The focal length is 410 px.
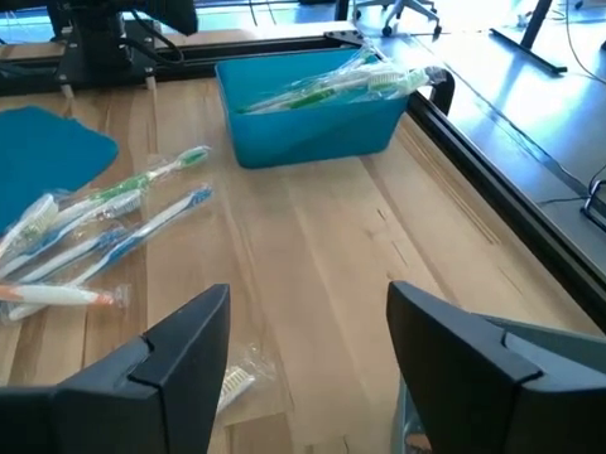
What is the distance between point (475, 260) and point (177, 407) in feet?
1.080

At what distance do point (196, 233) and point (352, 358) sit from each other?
0.551ft

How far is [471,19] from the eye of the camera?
323.9 centimetres

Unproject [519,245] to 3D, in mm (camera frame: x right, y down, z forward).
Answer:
(187, 16, 366)

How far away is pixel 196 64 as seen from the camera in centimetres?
55.7

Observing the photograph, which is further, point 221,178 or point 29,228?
point 221,178

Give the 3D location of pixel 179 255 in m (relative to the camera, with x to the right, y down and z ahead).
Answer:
(-0.102, 0.024, 0.333)

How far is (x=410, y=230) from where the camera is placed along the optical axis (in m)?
0.372

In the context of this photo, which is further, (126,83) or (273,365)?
(126,83)

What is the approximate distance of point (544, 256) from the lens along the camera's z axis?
1.162 ft

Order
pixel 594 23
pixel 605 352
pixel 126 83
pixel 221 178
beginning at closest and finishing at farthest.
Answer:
1. pixel 605 352
2. pixel 221 178
3. pixel 126 83
4. pixel 594 23

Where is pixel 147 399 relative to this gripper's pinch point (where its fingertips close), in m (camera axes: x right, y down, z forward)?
(-0.024, 0.004, -0.057)

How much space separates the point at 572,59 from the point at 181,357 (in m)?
3.442

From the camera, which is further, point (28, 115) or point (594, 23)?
point (594, 23)

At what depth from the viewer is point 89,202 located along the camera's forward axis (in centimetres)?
35.3

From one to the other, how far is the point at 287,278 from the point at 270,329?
48 millimetres

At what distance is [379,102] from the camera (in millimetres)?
405

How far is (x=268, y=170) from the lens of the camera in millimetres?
422

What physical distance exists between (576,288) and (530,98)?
8.119 ft

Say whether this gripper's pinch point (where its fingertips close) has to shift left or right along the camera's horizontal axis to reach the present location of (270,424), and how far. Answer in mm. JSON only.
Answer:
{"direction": "left", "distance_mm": 23}

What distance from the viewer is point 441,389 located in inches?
3.17

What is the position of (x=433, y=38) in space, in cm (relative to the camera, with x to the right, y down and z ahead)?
(94.1, -136.6, 301.4)

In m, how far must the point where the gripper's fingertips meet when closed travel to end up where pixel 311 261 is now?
0.229

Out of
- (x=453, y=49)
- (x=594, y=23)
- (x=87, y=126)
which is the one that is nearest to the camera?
(x=87, y=126)

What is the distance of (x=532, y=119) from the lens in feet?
7.375

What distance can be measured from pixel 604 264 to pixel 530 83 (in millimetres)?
1466

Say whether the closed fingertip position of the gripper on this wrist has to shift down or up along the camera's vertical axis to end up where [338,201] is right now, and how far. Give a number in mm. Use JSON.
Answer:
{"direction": "up", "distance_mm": 43}
